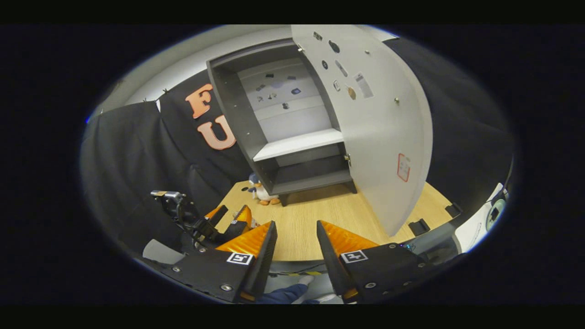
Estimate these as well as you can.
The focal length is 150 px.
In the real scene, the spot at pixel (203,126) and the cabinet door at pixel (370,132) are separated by 1181 mm, point to point.
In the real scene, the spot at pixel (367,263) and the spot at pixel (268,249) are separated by 75 mm, point to point.
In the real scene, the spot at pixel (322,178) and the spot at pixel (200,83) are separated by 1231 mm, point to point.
